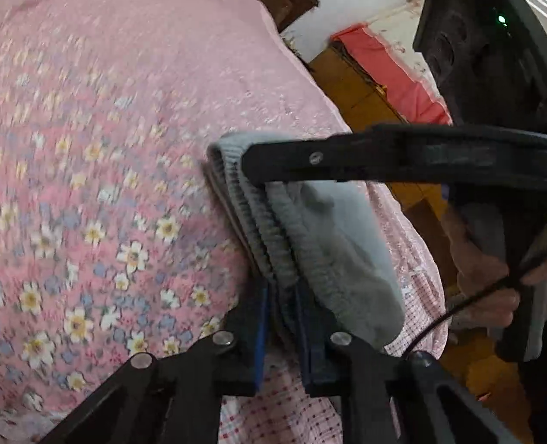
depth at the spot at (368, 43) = 199.0 cm
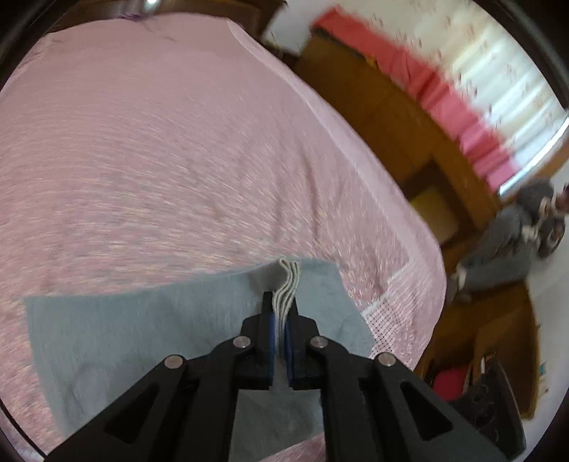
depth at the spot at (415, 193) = 132.4 cm
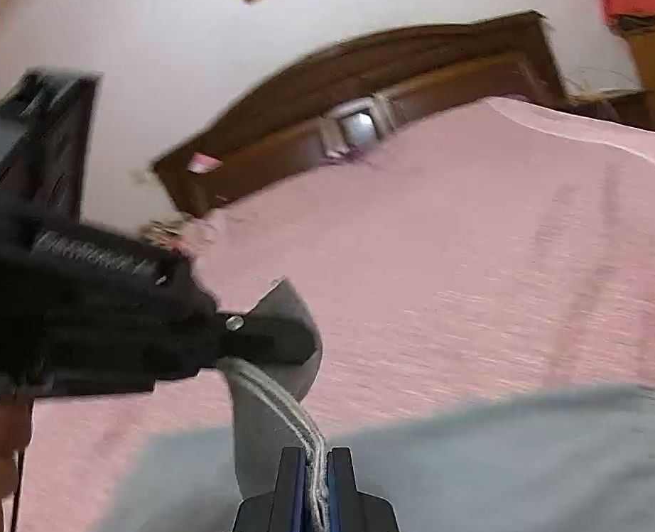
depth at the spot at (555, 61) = 192.1 cm
